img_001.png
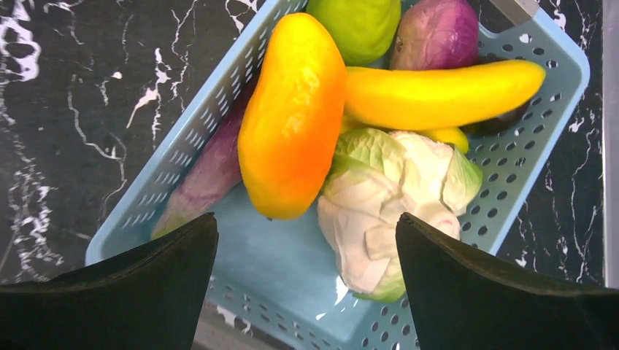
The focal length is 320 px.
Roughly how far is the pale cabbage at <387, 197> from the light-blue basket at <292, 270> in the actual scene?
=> 113 millimetres
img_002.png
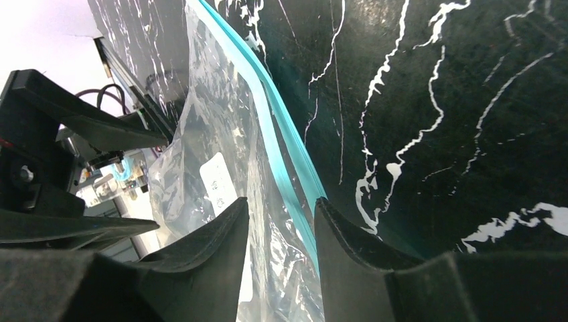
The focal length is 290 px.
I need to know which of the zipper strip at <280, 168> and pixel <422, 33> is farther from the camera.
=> the zipper strip at <280, 168>
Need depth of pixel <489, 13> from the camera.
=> 77 millimetres
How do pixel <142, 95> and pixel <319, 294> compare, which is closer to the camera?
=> pixel <319, 294>
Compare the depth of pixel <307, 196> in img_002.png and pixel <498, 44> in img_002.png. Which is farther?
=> pixel <307, 196> in img_002.png
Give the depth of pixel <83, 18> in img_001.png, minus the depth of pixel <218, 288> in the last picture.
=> 148 millimetres
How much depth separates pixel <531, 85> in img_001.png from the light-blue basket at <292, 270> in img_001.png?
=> 55 millimetres
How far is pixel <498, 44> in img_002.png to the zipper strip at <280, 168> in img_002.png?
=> 126 millimetres
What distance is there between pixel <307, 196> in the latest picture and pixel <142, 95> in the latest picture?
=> 452 millimetres
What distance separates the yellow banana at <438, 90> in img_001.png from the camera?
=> 195 millimetres
